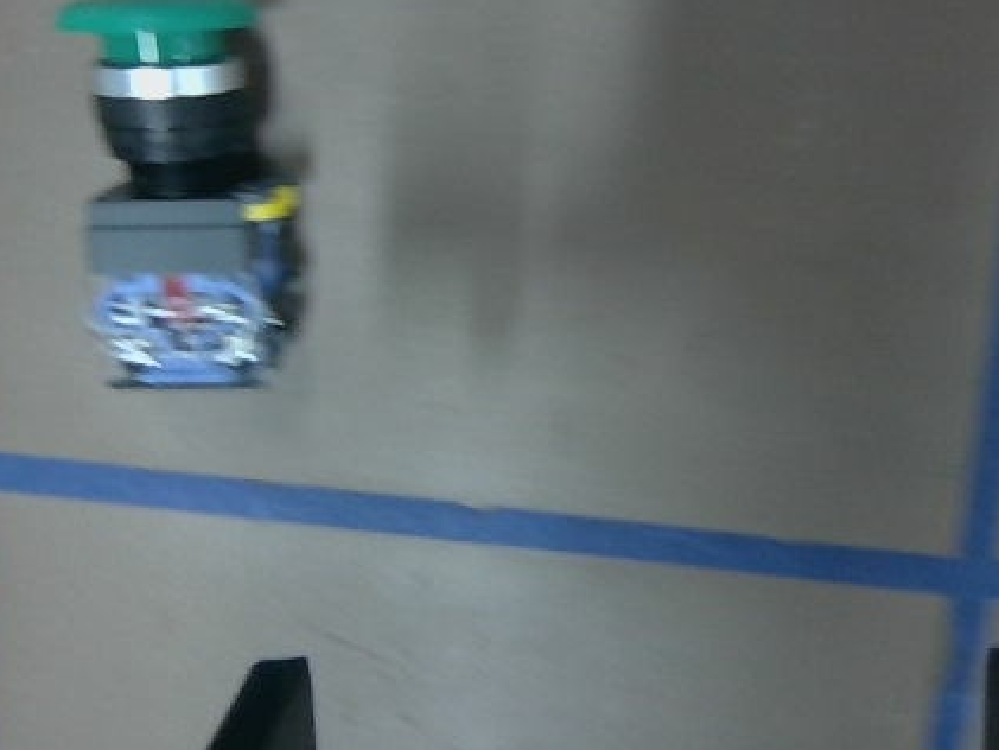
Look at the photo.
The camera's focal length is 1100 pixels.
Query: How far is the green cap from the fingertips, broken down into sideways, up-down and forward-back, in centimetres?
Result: left by 8.5 cm, up by 10.0 cm, forward by 6.2 cm
